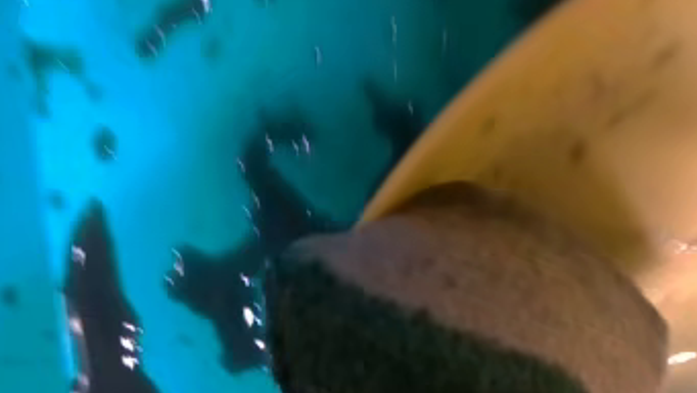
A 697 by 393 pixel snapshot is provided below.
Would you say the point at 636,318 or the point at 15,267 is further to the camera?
the point at 15,267

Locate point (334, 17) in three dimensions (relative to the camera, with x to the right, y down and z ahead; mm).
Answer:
(-2, -24, 91)

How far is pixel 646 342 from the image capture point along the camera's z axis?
0.08 m

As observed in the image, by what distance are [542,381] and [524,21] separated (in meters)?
0.04

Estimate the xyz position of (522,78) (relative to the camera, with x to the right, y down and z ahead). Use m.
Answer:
(0.022, -0.015, 0.085)

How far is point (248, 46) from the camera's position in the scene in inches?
3.80

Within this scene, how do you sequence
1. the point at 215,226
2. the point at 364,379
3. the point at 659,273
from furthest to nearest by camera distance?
the point at 215,226 > the point at 659,273 > the point at 364,379

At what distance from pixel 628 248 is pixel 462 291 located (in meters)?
0.03

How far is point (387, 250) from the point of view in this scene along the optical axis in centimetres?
7.3

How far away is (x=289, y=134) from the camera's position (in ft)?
0.33

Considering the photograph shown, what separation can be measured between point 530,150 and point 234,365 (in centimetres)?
6.8

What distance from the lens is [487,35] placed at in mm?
87

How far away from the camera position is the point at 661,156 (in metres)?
0.08

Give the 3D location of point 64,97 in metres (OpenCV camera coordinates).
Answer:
(-0.046, -0.016, 0.109)

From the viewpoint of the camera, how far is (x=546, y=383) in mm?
71

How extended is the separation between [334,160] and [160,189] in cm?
3.1

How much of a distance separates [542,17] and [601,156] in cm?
1.9

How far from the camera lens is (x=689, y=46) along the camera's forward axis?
0.259 feet

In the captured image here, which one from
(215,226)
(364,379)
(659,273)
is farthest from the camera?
(215,226)

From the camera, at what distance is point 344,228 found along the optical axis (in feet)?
0.34

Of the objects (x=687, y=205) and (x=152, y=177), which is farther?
(x=152, y=177)

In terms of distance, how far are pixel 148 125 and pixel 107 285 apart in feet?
0.11

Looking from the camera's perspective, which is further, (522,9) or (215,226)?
(215,226)
